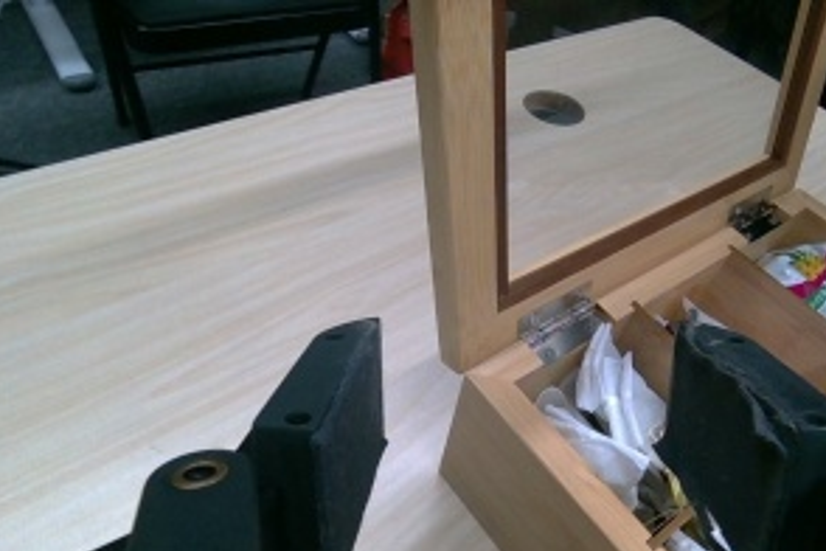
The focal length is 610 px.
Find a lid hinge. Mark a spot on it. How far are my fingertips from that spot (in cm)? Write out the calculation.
Where the fingertips would meet: at (529, 378), depth ≈ 11.4 cm
Lid hinge: at (557, 327), depth ≈ 23.1 cm
Forward = object depth − fingertip depth = 23.1 − 11.4 = 11.7 cm
Right of the fingertips ≈ 2.1 cm
Down from the fingertips ≈ -1.1 cm
Total distance = √(forward² + right² + down²) = √(11.7² + 2.1² + (-1.1)²) = 11.9 cm
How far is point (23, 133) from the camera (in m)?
1.277
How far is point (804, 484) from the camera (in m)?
0.072
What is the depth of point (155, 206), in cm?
33.9
